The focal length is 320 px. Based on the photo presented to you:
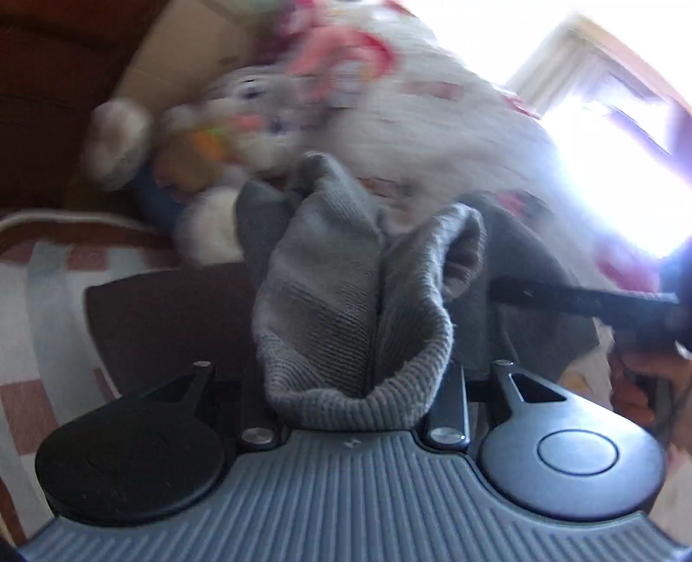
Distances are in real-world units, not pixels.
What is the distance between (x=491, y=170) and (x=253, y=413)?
21.06 inches

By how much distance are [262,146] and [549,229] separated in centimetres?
49.6

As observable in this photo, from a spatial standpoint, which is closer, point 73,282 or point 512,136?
point 73,282

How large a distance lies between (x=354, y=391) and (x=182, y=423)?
5.5 cm

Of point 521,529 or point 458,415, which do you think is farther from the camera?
point 458,415

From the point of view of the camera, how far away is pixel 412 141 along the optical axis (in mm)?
522

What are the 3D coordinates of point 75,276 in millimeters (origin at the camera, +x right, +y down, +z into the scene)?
(-325, -10, 284)

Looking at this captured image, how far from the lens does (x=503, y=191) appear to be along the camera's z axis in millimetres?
470

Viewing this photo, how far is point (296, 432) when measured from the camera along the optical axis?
0.218 feet

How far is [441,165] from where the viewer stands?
513 mm

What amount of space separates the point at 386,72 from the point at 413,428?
0.641 metres

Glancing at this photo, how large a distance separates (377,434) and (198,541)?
4.3cm

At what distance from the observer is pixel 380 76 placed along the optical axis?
52.4cm

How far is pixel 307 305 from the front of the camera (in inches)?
4.17

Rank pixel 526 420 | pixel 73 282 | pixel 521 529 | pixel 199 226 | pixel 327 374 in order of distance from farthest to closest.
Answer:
pixel 199 226 → pixel 73 282 → pixel 327 374 → pixel 526 420 → pixel 521 529

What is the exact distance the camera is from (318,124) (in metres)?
0.537

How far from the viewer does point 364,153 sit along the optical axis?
54.0cm

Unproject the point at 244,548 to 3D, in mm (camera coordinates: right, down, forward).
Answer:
(-16, 41, 35)

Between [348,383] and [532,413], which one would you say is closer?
[532,413]

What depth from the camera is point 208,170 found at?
1.541ft

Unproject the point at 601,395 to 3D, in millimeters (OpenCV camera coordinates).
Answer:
(401, 175, 368)

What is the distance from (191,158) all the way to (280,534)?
54.7 cm

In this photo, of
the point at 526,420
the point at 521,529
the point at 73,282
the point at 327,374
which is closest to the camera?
the point at 521,529
